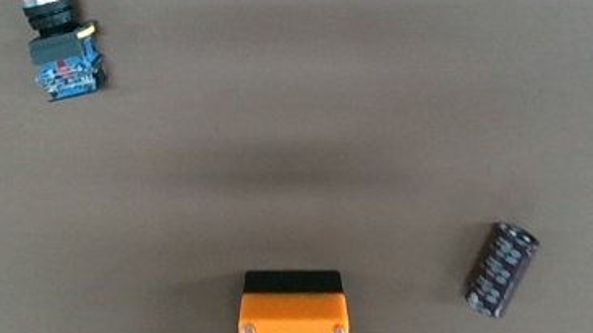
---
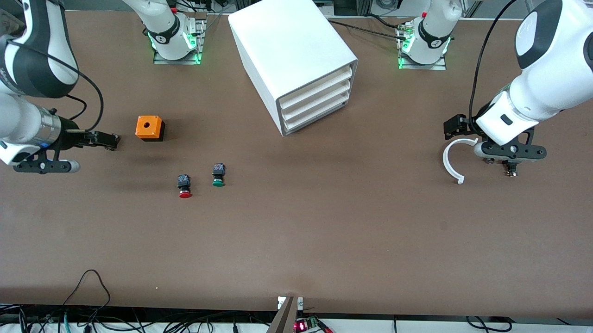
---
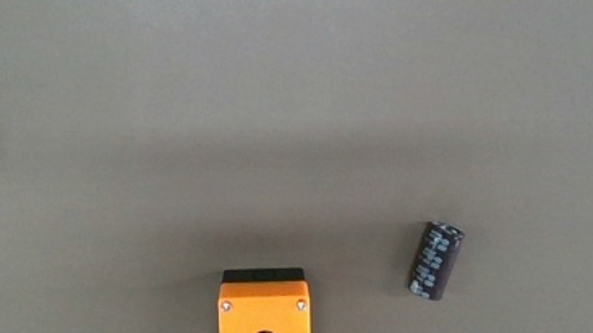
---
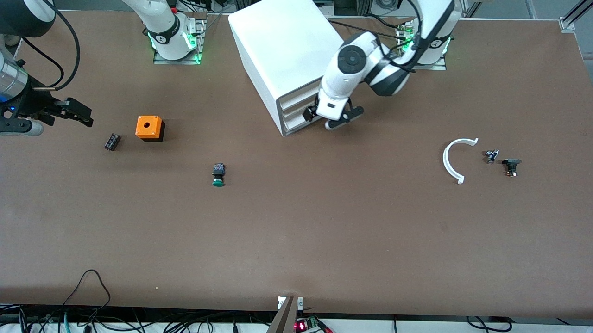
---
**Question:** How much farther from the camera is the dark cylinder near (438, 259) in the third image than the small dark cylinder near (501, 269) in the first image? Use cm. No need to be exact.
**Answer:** 9cm

